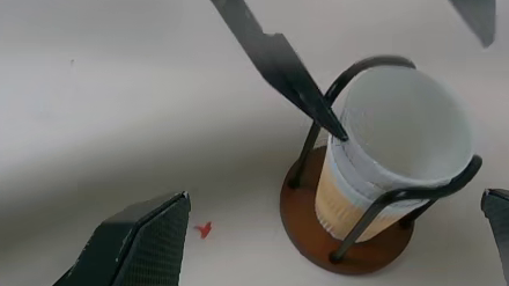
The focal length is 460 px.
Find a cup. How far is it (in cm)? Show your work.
Position in the image: (421, 110)
Edges: (350, 86), (402, 187)
Apparent span = √((402 - 350)² + (187 - 86)²) = 114 px
Real span ≈ 6.2 cm
Distance from the camera = focal length × real span / apparent span = 460 × 6.2 / 114 = 25.0 cm
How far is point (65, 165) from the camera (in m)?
0.326
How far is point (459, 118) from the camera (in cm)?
25.7
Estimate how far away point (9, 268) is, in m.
0.292
